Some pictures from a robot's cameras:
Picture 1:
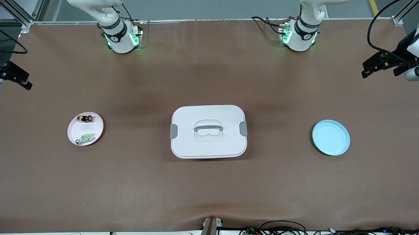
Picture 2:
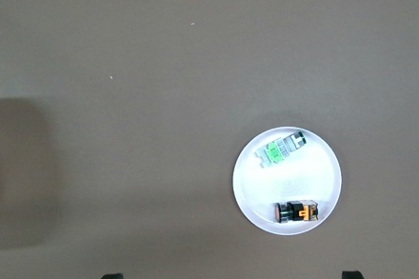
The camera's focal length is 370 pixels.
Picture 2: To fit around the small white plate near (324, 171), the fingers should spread 18.5cm.
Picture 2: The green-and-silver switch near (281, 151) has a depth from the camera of 61.2cm.
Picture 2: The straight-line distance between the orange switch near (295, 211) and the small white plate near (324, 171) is 8.7cm.
